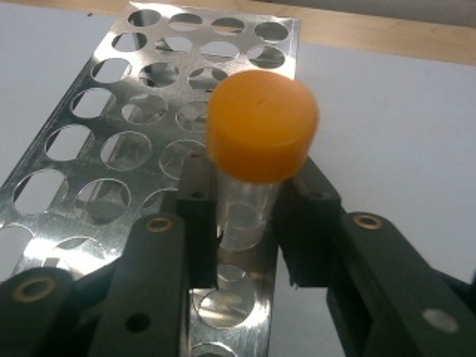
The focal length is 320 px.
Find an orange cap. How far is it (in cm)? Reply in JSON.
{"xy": [262, 124], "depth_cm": 5.7}
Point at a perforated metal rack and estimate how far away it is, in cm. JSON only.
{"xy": [130, 109], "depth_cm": 14.0}
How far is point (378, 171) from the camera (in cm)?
21.4
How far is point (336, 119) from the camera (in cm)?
24.0
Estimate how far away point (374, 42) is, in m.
0.329
